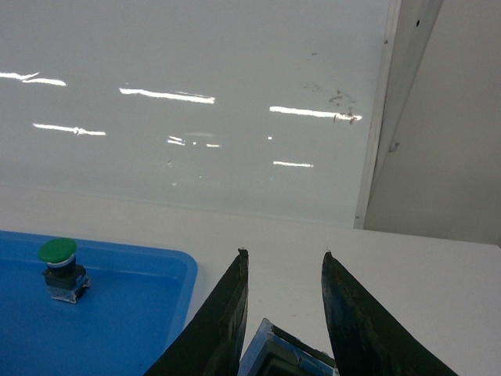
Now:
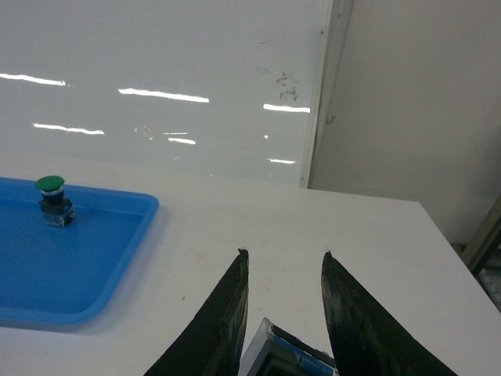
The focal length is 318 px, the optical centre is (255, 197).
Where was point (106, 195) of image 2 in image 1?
[129, 253]
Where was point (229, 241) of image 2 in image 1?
[289, 315]
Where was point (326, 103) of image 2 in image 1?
[391, 128]
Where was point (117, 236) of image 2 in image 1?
[147, 315]
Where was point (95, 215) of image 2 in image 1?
[114, 279]
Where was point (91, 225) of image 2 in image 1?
[112, 297]
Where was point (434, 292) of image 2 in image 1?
out of view
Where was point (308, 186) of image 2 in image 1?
[365, 227]
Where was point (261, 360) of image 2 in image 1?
on the gripper
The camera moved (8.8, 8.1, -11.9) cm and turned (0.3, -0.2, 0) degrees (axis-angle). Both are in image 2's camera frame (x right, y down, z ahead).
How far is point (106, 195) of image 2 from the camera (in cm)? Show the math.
Match in image 1: (129, 253)
Lens distortion: small
Without the rotation = (129, 253) rotated by (-0.3, 0.2, 0) degrees = (130, 255)
Parallax in y = 255 - 195 = 60 px
Pixels from centre = 255 - 197 = 58 px
Depth = (focal length · move down - pixels from centre · move ahead) / parallax = (318 · 8.1 - 58 · (-11.9)) / 60 = (2575.8 - (-690.2)) / 60 = 3266 / 60 = 54.4 cm
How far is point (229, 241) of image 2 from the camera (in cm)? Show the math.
Match in image 1: (289, 315)
Lens distortion: small
Without the rotation = (289, 315) rotated by (-0.3, 0.2, 0) degrees = (290, 317)
Parallax in y = 317 - 241 = 76 px
Pixels from centre = 317 - 197 = 120 px
Depth = (focal length · move down - pixels from centre · move ahead) / parallax = (318 · 8.1 - 120 · (-11.9)) / 76 = (2575.8 - (-1428)) / 76 = 4003.8 / 76 = 52.7 cm
